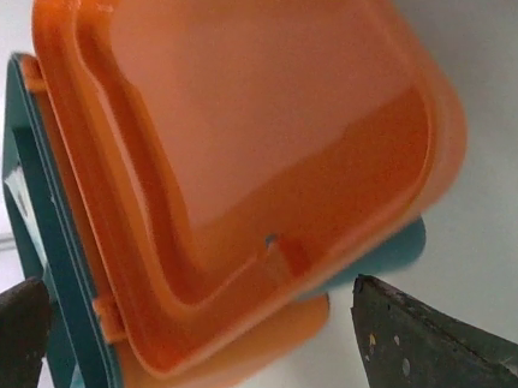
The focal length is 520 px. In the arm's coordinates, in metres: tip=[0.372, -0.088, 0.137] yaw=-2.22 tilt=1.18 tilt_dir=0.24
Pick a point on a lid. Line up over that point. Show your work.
Lid: pixel (256, 108)
Where the gripper would land: (288, 267)
Gap right in the picture ≈ -0.041 m
Gap up in the picture ≈ 0.048 m
Picture right, in the arm's axes = (cos(yaw), sin(yaw)) = (cos(-2.22), sin(-2.22)) = (-0.605, -0.797)
Picture up, in the arm's axes = (-sin(yaw), cos(yaw)) = (0.797, -0.605)
Move = gap right · picture right + gap up · picture up = -0.041 · (-0.605, -0.797) + 0.048 · (0.797, -0.605) = (0.063, 0.004) m
New position = tip + move = (0.372, -0.088) + (0.063, 0.004) = (0.435, -0.084) m
Length of the move = √(0.063² + 0.004²) = 0.063 m
Lined up before the move (within 0.02 m)? 0.063 ≥ 0.02, so no
